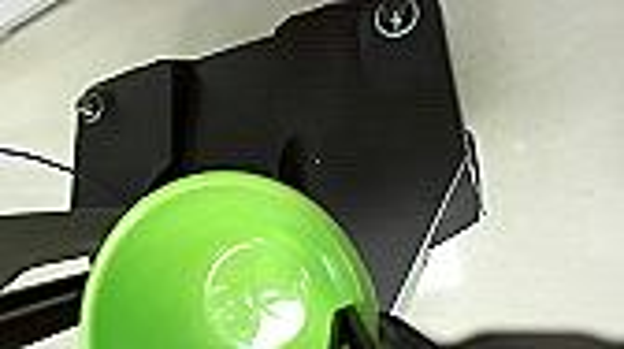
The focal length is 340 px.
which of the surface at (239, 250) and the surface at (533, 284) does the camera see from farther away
The surface at (533, 284)
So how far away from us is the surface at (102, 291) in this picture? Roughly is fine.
6 inches
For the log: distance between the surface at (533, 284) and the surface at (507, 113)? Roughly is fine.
13 inches
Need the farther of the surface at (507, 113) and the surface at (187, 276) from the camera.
The surface at (507, 113)
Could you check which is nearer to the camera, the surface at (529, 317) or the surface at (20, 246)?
The surface at (20, 246)
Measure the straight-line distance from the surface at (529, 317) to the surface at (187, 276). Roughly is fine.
27 inches
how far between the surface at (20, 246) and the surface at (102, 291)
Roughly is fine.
4 inches
